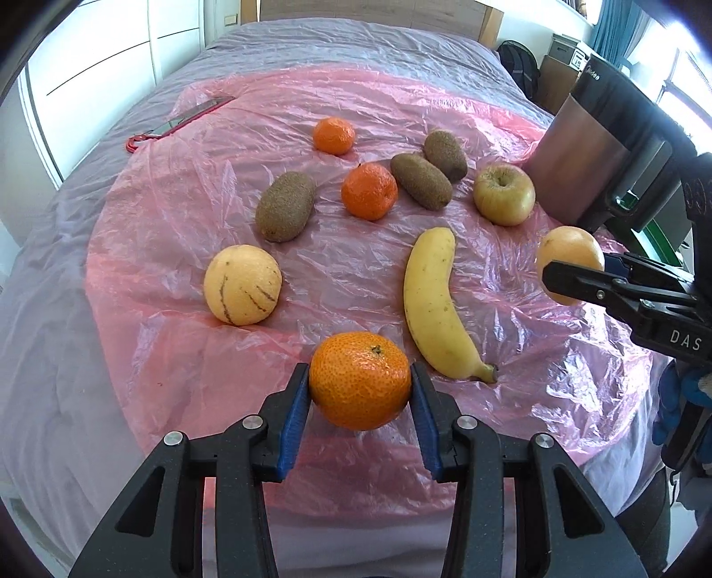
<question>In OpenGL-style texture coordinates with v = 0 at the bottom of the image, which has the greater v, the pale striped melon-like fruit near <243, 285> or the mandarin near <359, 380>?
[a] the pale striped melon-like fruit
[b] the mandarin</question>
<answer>a</answer>
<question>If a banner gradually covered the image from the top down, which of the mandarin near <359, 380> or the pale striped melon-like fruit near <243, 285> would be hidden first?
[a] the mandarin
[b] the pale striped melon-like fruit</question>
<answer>b</answer>
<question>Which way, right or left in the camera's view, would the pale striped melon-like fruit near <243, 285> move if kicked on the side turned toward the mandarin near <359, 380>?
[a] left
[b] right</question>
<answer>a</answer>
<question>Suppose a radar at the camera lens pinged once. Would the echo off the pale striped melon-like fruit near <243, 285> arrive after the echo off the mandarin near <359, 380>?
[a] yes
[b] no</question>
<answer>a</answer>
